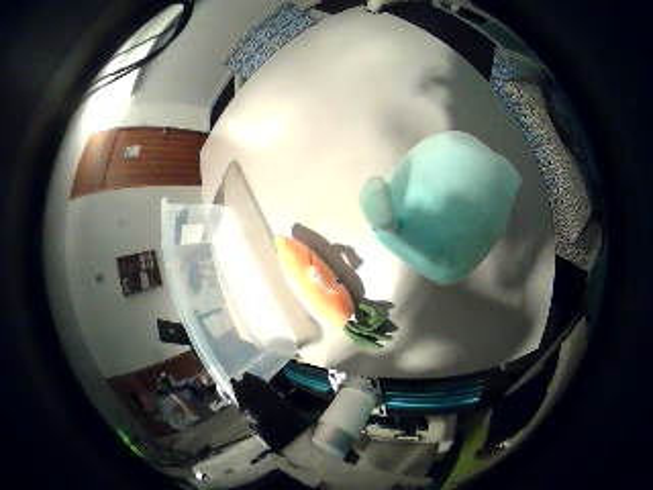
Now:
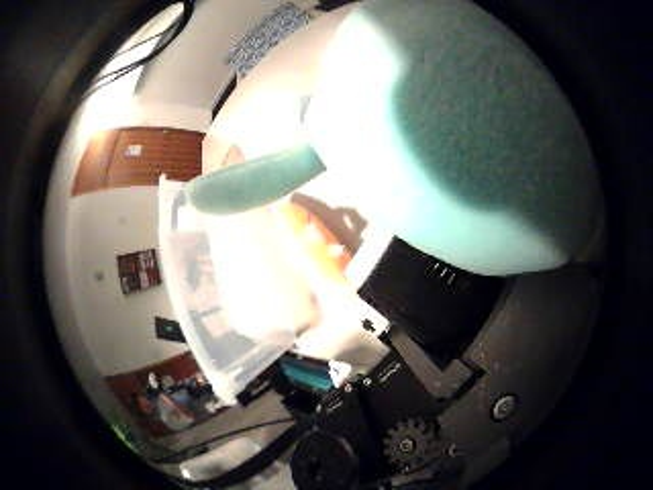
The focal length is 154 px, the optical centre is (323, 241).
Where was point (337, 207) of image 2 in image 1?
[336, 243]
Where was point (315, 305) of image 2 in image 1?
[314, 325]
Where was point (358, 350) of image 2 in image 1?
[352, 362]
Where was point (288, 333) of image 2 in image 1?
[291, 343]
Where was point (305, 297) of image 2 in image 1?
[304, 316]
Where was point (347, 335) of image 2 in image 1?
[343, 351]
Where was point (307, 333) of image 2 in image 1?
[308, 347]
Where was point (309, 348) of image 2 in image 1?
[309, 358]
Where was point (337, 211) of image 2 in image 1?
[335, 246]
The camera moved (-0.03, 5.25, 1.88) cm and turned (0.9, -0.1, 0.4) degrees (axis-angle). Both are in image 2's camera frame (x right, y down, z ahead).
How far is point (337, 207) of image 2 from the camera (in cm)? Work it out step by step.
In image 1: (336, 243)
Lens distortion: small
With the camera's turn undone = (336, 243) rotated by (-0.9, 0.1, -0.4) degrees = (336, 245)
Disparity in y = 245 − 207 = 38 px
Pixels from centre = 245 − 241 = 4 px
Depth = (focal length × move down − pixels from centre × move ahead) ÷ disparity = (154 × 5.25 − 4 × 1.88) ÷ 38 = (808.5 − 7.52) ÷ 38 = 800.98 ÷ 38 = 21.1 cm
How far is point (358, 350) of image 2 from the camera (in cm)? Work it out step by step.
In image 1: (352, 362)
Lens distortion: too large to triangulate
Depth by eye ≈ 21.2 cm
